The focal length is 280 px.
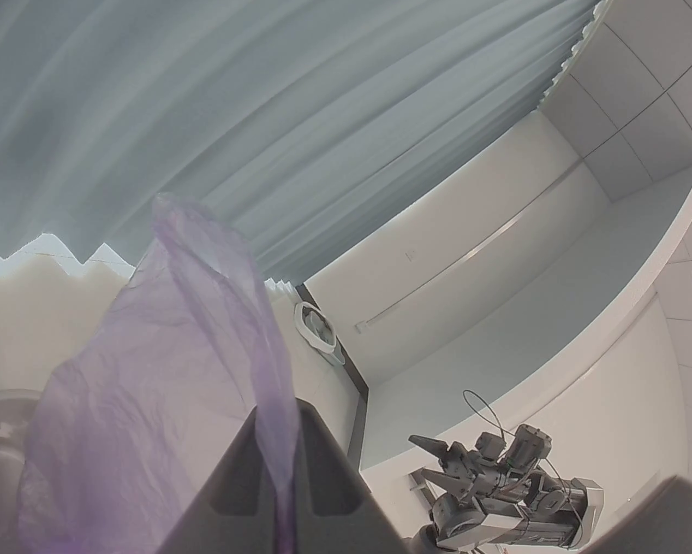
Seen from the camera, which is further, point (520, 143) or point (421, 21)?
point (520, 143)

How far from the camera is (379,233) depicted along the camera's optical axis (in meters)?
2.226

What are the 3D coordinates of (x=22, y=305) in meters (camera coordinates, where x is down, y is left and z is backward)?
(0.075, 0.662, -0.346)

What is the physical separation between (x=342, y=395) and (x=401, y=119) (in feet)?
5.423

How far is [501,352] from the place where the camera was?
4.991ft

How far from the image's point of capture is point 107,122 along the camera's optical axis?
29.3cm

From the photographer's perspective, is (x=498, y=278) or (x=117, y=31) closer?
(x=117, y=31)

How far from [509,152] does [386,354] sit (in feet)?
6.214

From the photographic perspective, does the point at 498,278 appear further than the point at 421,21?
Yes

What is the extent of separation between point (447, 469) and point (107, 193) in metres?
0.858

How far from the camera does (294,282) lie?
215.8 cm

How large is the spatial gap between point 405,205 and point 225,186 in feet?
5.128

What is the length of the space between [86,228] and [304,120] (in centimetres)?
62.5

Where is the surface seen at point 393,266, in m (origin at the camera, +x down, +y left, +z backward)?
(-0.076, -0.368, -2.237)

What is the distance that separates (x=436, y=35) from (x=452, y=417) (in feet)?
4.750

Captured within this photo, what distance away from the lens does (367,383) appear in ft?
7.505

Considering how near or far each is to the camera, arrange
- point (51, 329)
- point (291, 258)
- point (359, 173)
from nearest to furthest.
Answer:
point (51, 329)
point (359, 173)
point (291, 258)

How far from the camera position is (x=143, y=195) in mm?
516

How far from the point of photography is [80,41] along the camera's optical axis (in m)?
0.207

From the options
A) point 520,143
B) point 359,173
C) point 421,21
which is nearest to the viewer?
point 421,21

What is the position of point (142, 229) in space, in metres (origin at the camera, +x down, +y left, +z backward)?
(-0.130, 0.565, -0.656)

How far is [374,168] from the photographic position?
117.3cm

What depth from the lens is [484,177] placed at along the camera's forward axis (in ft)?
6.947
